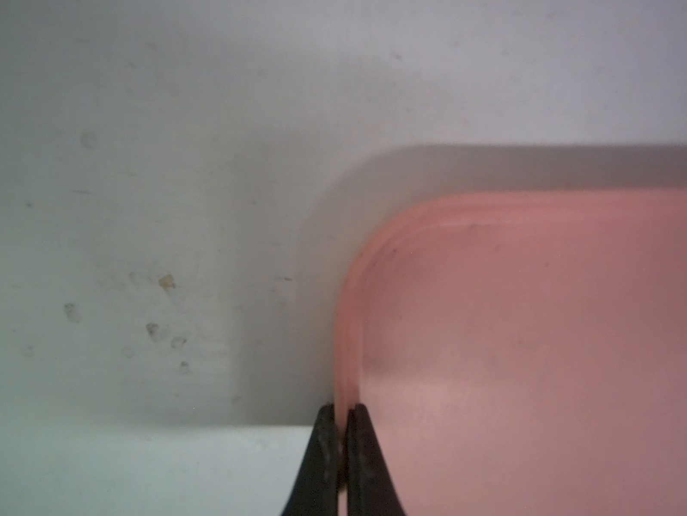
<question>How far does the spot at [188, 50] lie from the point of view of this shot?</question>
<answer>The camera is 0.067 m from the spot at [188, 50].</answer>
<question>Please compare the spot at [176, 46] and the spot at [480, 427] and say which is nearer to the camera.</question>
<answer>It's the spot at [176, 46].</answer>
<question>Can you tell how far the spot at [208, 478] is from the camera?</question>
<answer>Approximately 0.099 m.</answer>
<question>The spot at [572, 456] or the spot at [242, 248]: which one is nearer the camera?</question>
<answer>Closer: the spot at [242, 248]</answer>
